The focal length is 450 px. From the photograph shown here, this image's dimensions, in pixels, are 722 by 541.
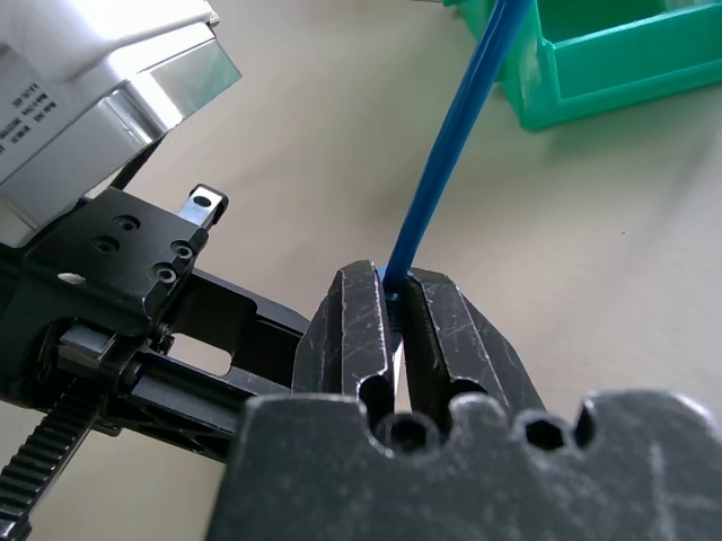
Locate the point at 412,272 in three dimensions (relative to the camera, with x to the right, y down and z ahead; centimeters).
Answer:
(1.2, 0.0, 9.2)

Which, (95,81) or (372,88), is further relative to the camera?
(372,88)

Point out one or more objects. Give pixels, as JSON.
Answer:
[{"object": "cable", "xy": [451, 158]}]

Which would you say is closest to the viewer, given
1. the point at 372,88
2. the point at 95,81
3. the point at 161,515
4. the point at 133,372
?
the point at 95,81

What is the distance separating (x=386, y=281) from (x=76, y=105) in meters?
0.062

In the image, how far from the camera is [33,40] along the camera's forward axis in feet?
0.219

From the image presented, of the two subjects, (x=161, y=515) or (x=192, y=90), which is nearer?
(x=192, y=90)

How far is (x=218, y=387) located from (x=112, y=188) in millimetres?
58

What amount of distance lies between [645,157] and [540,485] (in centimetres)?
16.6

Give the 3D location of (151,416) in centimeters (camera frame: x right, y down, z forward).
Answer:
(-4.6, 3.3, 10.1)

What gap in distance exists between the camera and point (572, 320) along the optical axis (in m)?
0.139

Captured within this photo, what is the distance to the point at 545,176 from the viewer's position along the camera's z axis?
6.88 inches

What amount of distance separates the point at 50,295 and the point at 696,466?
112 millimetres

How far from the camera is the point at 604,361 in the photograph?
5.10 inches

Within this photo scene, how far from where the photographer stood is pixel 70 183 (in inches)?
3.01

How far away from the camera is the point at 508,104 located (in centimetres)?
20.2

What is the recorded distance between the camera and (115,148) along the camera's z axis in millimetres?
73

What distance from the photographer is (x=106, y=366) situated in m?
0.098
